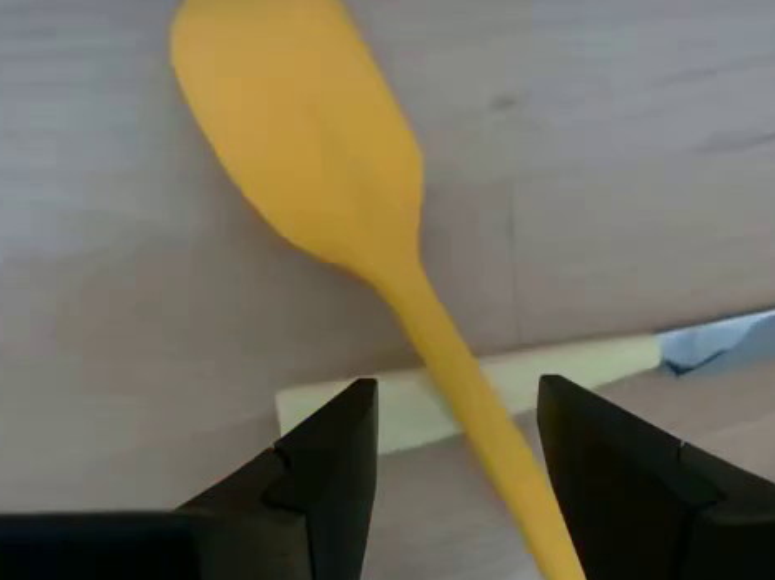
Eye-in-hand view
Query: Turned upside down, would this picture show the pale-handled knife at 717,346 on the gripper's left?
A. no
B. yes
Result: B
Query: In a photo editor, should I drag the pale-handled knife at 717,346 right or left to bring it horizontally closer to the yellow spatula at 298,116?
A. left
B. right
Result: A
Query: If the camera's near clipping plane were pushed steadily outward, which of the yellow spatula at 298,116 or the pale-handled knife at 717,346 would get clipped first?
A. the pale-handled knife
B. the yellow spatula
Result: B
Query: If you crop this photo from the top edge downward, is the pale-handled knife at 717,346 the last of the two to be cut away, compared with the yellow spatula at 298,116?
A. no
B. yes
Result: B
